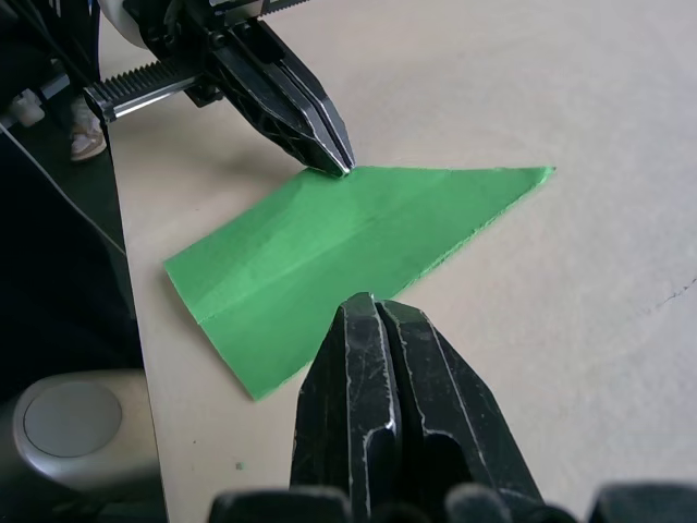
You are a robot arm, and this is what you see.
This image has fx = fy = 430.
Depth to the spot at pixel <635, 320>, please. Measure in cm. approximately 13.4 centimeters
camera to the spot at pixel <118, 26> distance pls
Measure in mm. approximately 202 millimeters
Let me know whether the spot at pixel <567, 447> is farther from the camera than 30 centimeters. nope
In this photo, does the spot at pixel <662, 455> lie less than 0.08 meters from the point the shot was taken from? nope
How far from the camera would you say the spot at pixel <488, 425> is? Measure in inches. approximately 2.4 inches
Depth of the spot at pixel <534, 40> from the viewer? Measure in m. approximately 0.236 meters
